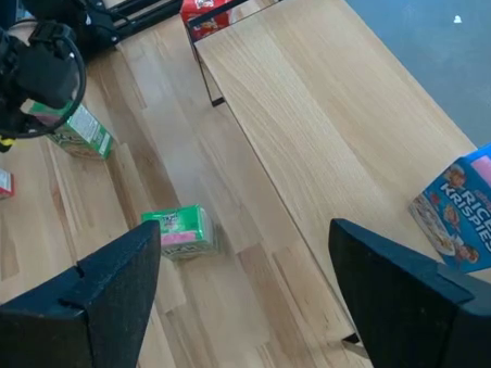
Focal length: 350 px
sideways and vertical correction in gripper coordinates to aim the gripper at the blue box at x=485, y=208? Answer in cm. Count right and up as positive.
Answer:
(17, -5)
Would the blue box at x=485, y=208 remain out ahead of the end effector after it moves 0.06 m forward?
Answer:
yes
